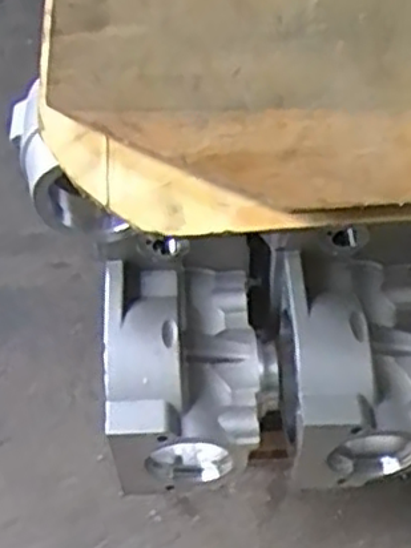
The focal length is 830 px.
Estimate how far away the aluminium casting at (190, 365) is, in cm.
74.7
